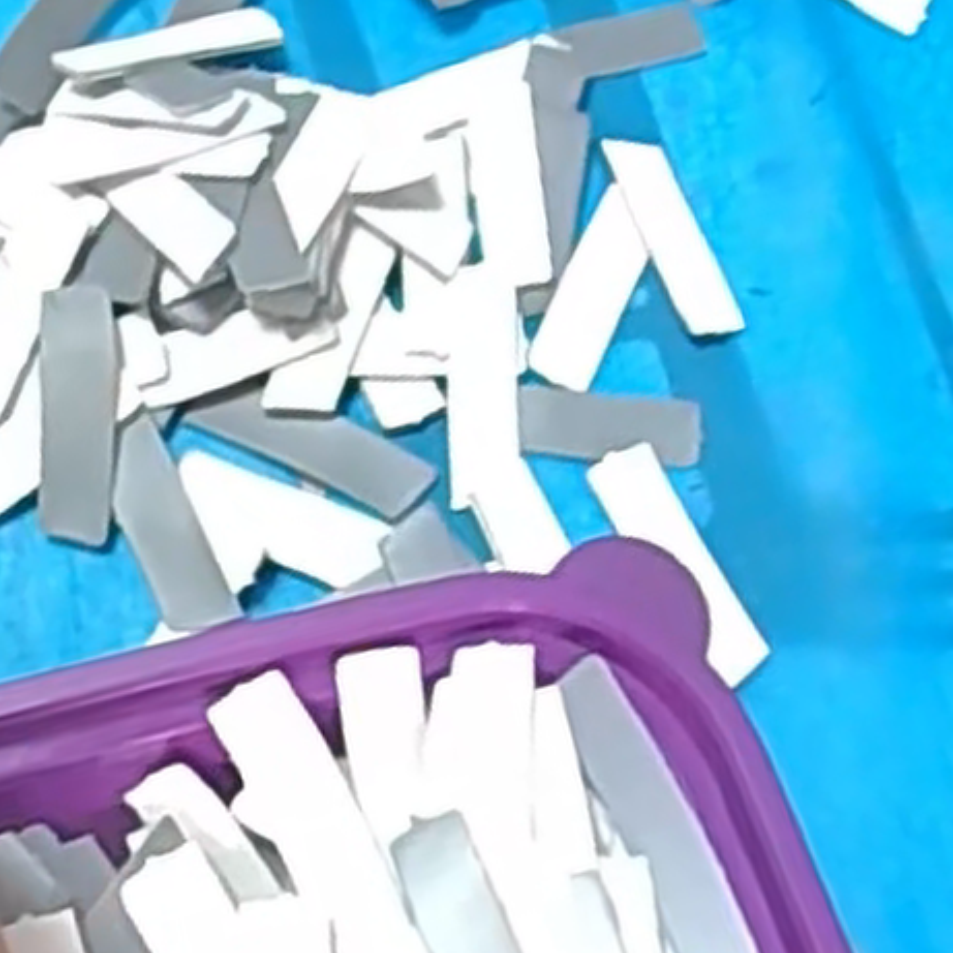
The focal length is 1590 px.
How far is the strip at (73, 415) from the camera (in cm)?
29.8
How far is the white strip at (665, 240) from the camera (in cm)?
33.2
